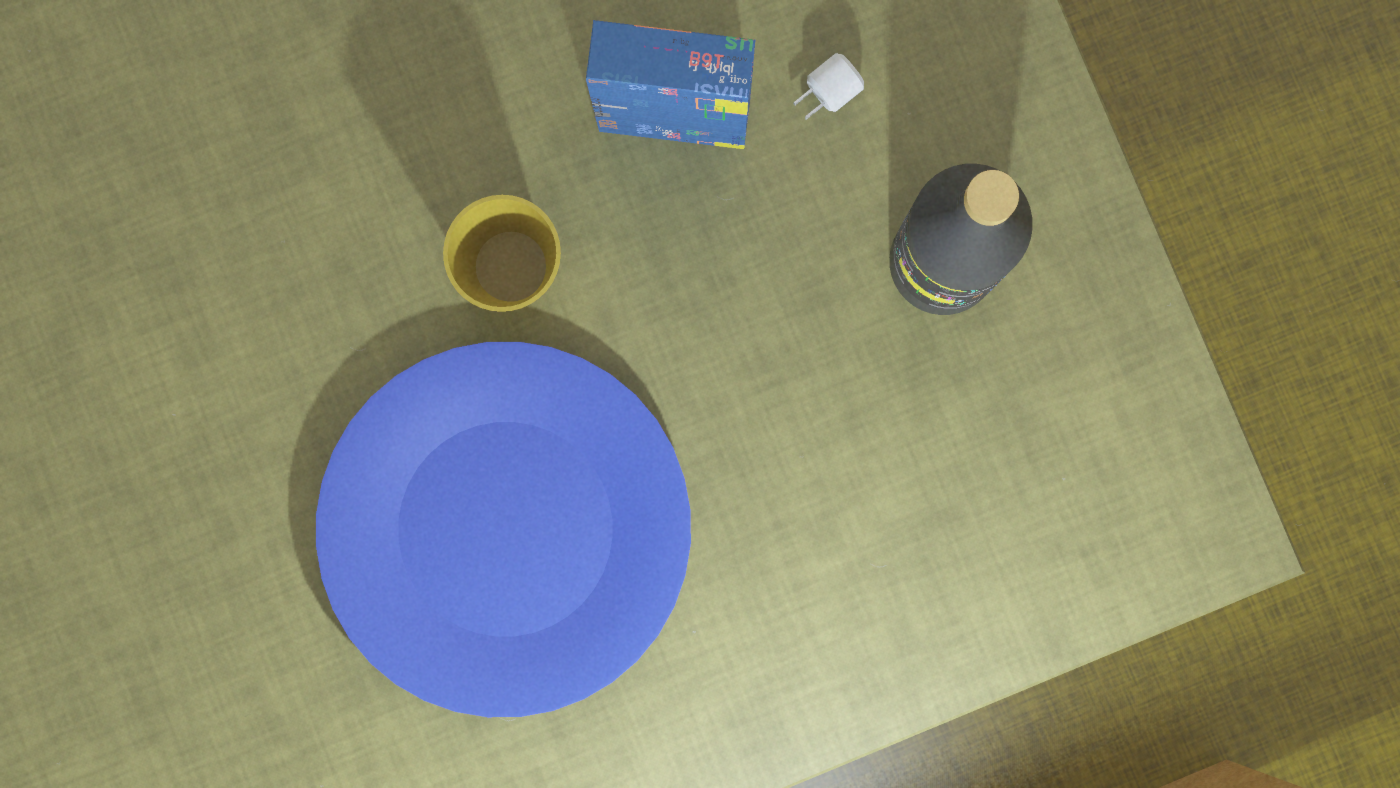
Prompt: Give me the depth of the cup @ (501, 253).
Response: 1.72 m

Prompt: Is the gap between the camera and the bottle @ (960, 238) smaller than 0.64 m?
Response: no

Prompt: Camera distance of the charger @ (833, 83)?
Response: 1.70 m

Prompt: What's the as-the-crow-flies distance from the charger @ (833, 83) to the bottle @ (960, 238)?
Response: 0.25 m

Prompt: Distance of the spot at pixel (1086, 606) from the lens?
Response: 1.70 m

Prompt: Is the camera closer to the spot at pixel (512, 582) than to the spot at pixel (1151, 140)?
Response: yes

